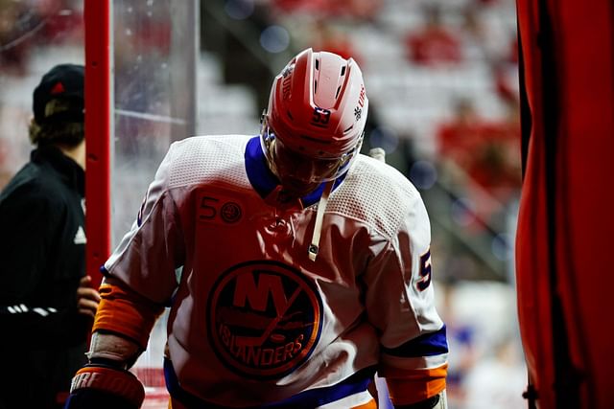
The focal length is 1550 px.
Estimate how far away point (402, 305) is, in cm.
338.6
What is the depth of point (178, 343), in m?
3.441
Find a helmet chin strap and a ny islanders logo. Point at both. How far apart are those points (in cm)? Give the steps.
Helmet chin strap: at (319, 220), depth ≈ 332.8 cm
Ny islanders logo: at (264, 319), depth ≈ 334.2 cm
Difference in the image plane ≈ 24.5 cm
Depth difference = 334.2 - 332.8 = 1.4 cm
Straight-line distance = sqrt(difference in the image plane^2 + depth difference^2) = sqrt(24.5^2 + 1.4^2) = 24.5 cm
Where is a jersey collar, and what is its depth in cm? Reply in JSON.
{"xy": [270, 178], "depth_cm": 337.8}
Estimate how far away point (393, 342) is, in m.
3.432
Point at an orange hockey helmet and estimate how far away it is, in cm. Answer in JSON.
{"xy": [315, 118], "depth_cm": 324.3}
